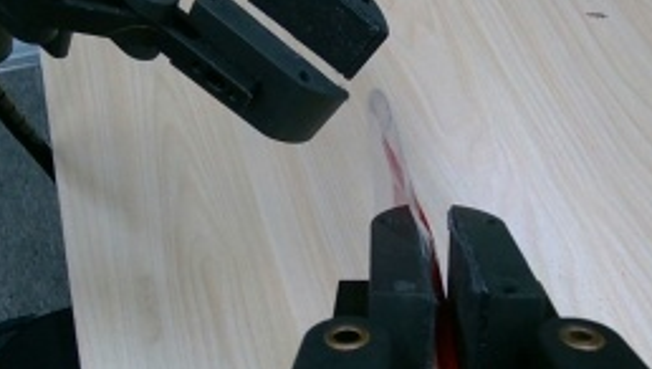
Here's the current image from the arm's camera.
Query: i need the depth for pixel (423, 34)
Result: 38.5 centimeters
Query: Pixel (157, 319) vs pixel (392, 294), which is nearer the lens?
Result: Pixel (392, 294)
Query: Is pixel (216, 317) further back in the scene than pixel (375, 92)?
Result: Nope
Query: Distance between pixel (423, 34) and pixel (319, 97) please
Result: 27.7 centimeters
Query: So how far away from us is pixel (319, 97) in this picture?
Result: 13.1 centimeters
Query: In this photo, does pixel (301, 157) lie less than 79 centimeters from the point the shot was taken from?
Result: Yep
